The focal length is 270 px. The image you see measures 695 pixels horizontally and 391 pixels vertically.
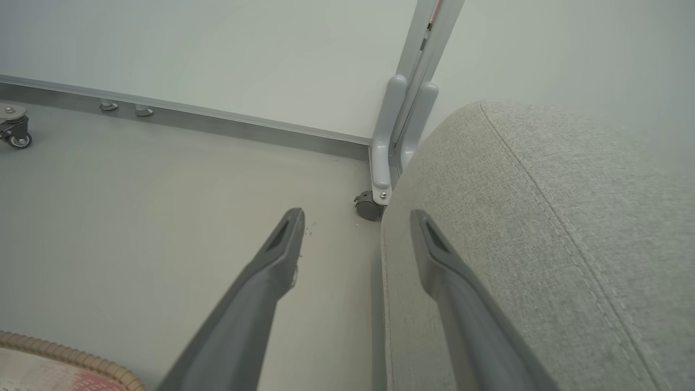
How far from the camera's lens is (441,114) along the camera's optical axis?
1.944ft

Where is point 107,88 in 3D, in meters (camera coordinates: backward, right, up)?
(-0.567, -0.524, 0.235)

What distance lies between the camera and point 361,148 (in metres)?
0.725

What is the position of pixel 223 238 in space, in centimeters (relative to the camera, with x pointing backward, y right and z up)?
(-46.2, -21.1, -7.5)

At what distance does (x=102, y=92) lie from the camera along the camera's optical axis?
0.573 m

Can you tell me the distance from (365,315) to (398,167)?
321mm

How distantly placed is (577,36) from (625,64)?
0.132 metres

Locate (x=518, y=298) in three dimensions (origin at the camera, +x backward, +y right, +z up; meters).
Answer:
(-0.145, 0.096, -0.057)

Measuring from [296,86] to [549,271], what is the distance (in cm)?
54.0

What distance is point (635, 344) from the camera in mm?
105

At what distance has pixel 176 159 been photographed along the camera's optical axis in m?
0.573

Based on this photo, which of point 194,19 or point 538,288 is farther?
point 194,19

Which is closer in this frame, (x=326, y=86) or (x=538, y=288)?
(x=538, y=288)

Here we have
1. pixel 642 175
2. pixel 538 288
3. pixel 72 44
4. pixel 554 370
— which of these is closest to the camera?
pixel 554 370

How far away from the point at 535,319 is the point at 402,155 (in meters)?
0.502

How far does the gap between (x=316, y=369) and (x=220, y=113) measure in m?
0.547

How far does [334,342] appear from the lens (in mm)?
380

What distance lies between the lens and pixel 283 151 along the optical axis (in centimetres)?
66.2

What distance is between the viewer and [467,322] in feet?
0.215

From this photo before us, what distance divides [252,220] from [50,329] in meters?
0.300

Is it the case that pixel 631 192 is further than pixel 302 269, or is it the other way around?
pixel 302 269

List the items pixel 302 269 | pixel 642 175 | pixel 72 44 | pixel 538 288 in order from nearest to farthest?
pixel 538 288 < pixel 642 175 < pixel 302 269 < pixel 72 44

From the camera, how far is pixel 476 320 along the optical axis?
65 mm
